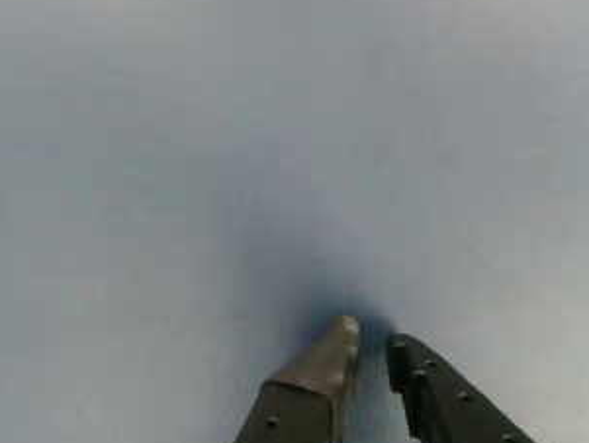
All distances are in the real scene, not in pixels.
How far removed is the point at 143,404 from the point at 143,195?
2.14 inches

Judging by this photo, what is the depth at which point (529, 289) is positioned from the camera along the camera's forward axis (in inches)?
5.02

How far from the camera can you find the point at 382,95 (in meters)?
0.126

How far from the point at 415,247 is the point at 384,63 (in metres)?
0.050

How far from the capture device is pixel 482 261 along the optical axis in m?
0.127

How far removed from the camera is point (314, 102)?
0.127m

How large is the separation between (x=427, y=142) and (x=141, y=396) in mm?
100

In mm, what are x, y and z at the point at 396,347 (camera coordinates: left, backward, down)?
(-23, -114, 28)

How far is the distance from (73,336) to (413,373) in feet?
0.288

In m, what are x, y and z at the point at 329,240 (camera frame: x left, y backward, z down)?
(-0.009, -0.128, 0.005)

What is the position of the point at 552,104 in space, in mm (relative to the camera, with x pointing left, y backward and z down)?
(-68, -124, -31)

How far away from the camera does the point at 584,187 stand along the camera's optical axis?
0.410 ft

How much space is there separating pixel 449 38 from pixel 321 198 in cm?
5.5

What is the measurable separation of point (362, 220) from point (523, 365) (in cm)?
5.5

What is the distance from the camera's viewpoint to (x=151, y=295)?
0.131 m

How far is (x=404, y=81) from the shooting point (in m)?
0.125

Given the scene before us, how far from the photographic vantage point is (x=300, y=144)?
12.7 centimetres

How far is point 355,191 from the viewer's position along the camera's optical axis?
127 mm
